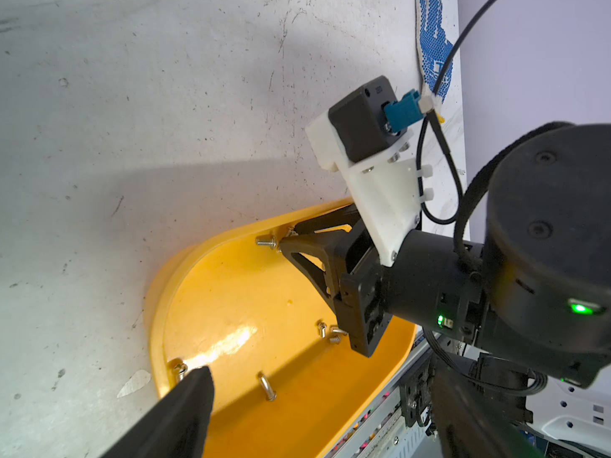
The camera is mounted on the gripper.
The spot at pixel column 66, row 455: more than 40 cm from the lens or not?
No.

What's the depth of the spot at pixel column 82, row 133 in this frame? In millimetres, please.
Maybe 169 mm.

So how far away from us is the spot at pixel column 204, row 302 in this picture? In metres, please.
That's 0.21 m.

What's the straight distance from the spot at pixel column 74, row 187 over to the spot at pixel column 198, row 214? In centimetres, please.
I get 7 cm.

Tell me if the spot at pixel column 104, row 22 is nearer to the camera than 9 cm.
No.

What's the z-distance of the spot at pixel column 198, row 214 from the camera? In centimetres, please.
Depth: 21 cm.

